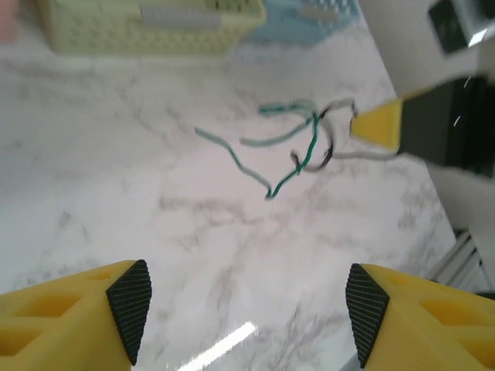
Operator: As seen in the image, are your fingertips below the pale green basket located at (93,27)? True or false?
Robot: True
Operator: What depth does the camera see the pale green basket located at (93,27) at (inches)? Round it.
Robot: 10 inches
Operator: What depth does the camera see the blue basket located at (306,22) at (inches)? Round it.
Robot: 16 inches
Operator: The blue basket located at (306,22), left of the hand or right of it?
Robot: Right
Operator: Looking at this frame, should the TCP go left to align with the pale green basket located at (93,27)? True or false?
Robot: True
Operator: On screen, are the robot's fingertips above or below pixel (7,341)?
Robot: Above
